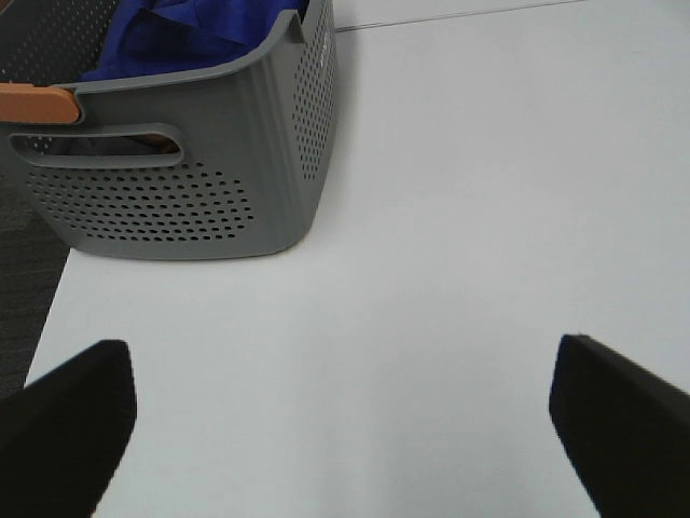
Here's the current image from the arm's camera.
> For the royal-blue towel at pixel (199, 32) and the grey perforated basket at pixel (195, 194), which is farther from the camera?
the royal-blue towel
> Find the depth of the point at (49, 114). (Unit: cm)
approximately 32.7 centimetres
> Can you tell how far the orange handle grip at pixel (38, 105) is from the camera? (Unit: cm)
approximately 32.2 centimetres
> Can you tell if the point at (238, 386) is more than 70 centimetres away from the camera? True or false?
false
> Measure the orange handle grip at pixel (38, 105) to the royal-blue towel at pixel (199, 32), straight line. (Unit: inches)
approximately 8.8 inches
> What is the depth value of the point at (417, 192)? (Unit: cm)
approximately 49.9 centimetres
